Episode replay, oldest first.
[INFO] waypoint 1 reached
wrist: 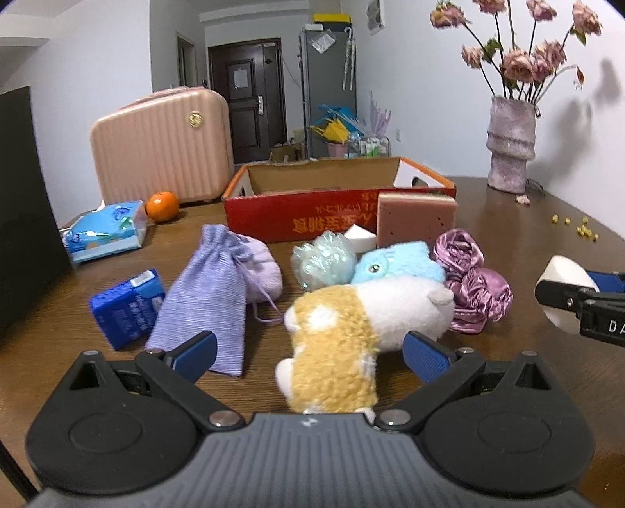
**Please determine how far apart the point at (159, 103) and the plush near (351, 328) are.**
Just about 543 millimetres.

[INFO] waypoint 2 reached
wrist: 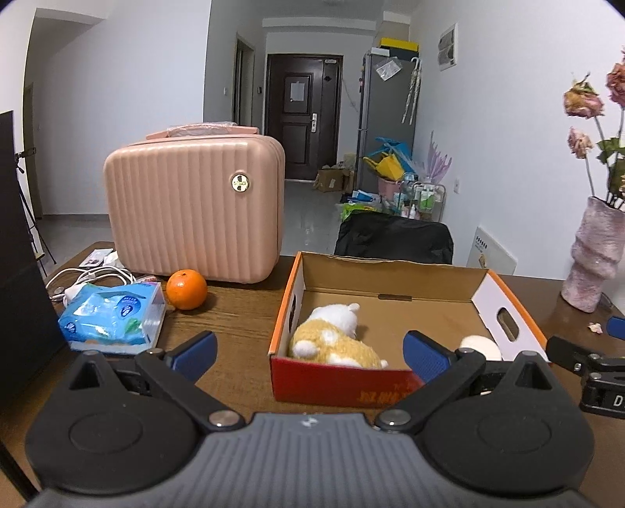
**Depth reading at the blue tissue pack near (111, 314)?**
Its depth is about 302 millimetres.

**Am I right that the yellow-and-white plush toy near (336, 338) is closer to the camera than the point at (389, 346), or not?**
yes

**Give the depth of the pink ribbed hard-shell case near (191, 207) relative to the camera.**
408 millimetres, roughly.

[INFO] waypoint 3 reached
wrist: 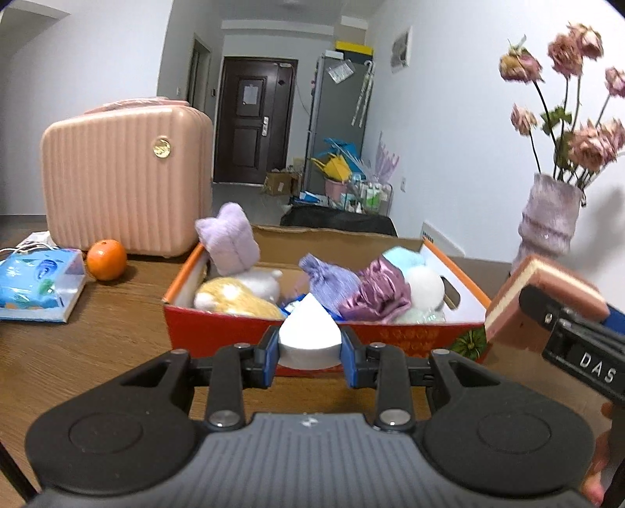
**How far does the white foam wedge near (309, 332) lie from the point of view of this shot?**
141 millimetres from the camera.

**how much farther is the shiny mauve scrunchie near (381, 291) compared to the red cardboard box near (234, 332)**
By about 42 millimetres.

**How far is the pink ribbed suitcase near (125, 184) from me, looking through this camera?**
355 millimetres.

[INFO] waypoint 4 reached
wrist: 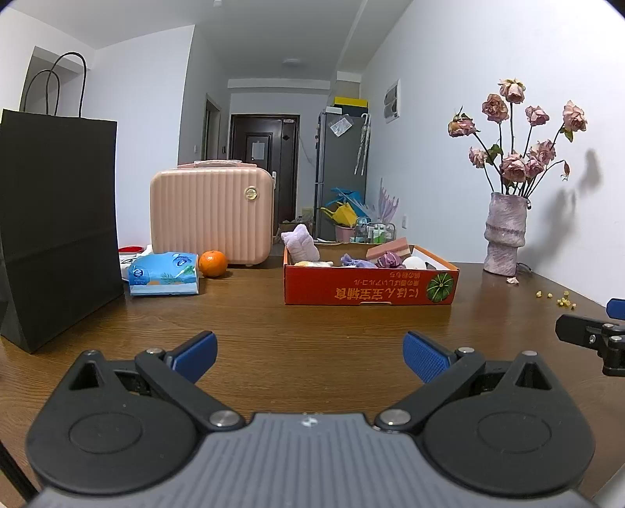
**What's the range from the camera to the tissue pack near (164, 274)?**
Estimated at 480 millimetres.

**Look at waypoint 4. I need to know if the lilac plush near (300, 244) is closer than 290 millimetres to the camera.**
no

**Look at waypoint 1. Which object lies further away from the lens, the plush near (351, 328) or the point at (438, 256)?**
The farther one is the point at (438, 256).

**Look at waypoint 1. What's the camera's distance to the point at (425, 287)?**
Roughly 184 millimetres from the viewpoint.

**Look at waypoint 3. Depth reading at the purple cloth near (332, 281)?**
Its depth is about 354 millimetres.

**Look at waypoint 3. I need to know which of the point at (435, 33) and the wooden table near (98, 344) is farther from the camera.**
The point at (435, 33), it's more distant.

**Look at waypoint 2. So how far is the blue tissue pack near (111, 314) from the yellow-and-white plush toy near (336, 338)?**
About 278 millimetres.

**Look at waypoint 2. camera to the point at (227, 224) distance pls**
Roughly 419 millimetres from the viewpoint.

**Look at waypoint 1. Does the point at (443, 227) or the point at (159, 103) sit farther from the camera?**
Farther: the point at (159, 103)

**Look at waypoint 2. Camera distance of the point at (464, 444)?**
Roughly 46 millimetres from the viewpoint.

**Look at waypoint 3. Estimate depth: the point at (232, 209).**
Roughly 287 millimetres from the viewpoint.

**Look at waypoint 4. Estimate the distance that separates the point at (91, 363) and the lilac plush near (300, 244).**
I get 491 millimetres.

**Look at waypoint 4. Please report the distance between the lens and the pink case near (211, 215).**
That's 646 millimetres.

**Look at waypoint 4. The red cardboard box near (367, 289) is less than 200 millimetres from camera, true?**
no

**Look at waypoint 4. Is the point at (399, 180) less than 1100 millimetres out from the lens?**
no

